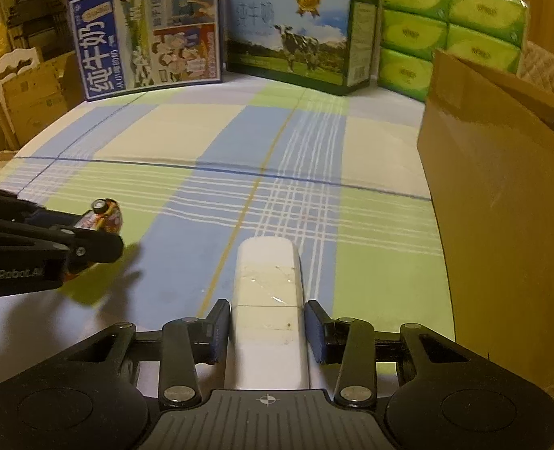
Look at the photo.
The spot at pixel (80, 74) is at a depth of 430 millimetres.
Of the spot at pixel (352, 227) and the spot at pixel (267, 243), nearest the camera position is the spot at pixel (267, 243).
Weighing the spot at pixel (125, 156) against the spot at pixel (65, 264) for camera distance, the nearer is the spot at pixel (65, 264).
